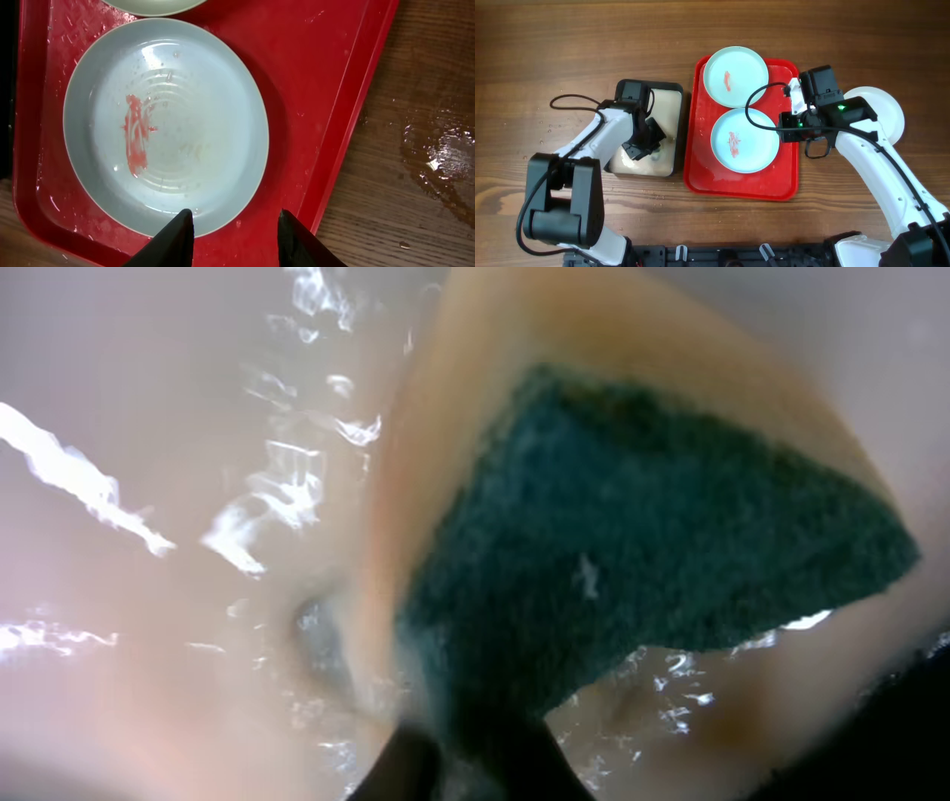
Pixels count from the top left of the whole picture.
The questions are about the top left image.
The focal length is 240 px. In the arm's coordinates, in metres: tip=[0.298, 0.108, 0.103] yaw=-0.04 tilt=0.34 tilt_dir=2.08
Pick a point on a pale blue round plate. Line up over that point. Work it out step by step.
Pale blue round plate: pixel (167, 122)
Spot straight below the gripper: (258, 159)
Offset right in the picture: about -0.084 m
Offset up in the picture: about 0.027 m
Picture right, in the arm's axes = (cos(yaw), sin(yaw)) = (cos(-0.04), sin(-0.04)) = (0.999, -0.040)
Picture up, in the arm's axes = (-sin(yaw), cos(yaw)) = (0.040, 0.999)
Move = offset right * picture right + offset up * picture up = -0.084 * (0.999, -0.040) + 0.027 * (0.040, 0.999) = (-0.083, 0.030) m
Goal = tip + move = (0.298, 0.108) + (-0.083, 0.030) = (0.215, 0.138) m
Length of the move = sqrt((-0.083)^2 + 0.030^2) = 0.088 m
Lined up to begin with (within 0.02 m)? 0.088 >= 0.02, so no
